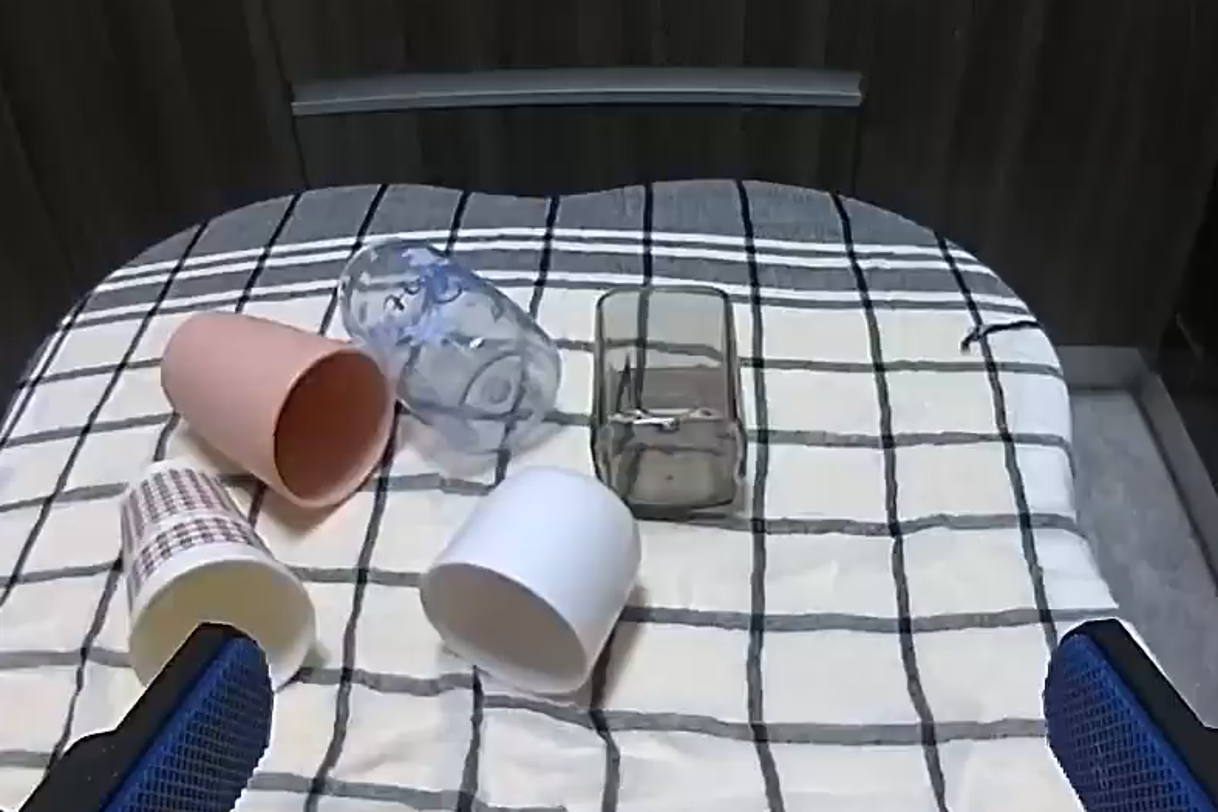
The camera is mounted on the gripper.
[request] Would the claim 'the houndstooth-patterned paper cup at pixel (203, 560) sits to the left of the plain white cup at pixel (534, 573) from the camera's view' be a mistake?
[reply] no
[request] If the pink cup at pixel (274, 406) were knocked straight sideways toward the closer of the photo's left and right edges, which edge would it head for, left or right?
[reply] left
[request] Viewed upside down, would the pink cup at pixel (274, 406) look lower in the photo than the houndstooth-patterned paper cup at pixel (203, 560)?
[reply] yes
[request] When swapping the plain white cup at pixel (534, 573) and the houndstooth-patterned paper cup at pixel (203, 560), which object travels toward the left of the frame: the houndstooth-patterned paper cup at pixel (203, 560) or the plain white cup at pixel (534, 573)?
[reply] the plain white cup
